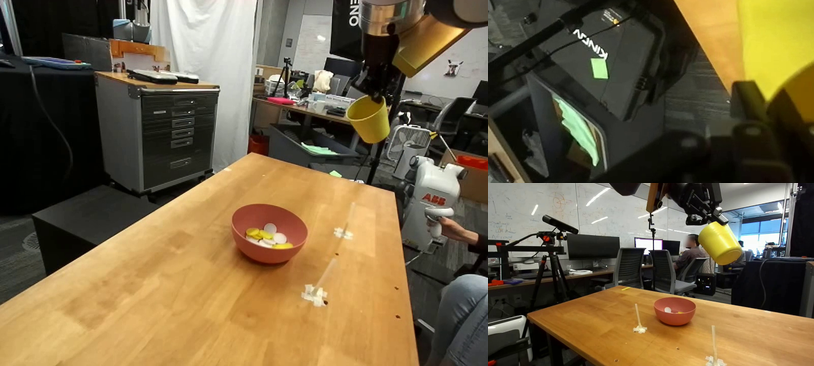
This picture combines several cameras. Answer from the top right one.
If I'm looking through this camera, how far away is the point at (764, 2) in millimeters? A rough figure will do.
About 181 mm from the camera.
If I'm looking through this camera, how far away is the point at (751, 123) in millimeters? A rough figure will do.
About 131 mm from the camera.
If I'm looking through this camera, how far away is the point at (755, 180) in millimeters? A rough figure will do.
About 98 mm from the camera.
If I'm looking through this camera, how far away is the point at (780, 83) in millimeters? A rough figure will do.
About 146 mm from the camera.
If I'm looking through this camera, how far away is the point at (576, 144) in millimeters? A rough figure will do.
About 2373 mm from the camera.
